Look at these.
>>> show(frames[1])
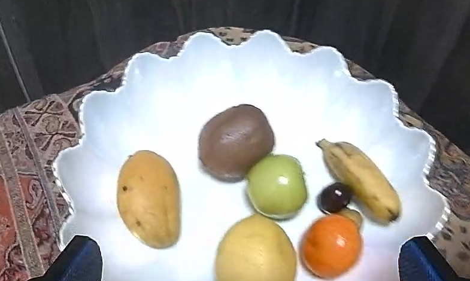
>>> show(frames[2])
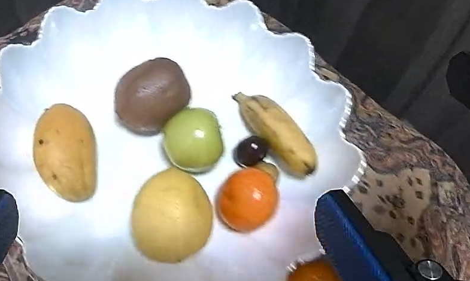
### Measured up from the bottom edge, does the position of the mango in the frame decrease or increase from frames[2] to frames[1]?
decrease

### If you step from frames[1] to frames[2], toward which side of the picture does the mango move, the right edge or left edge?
left edge

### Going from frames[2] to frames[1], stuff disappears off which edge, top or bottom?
bottom

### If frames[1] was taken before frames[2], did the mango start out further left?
no

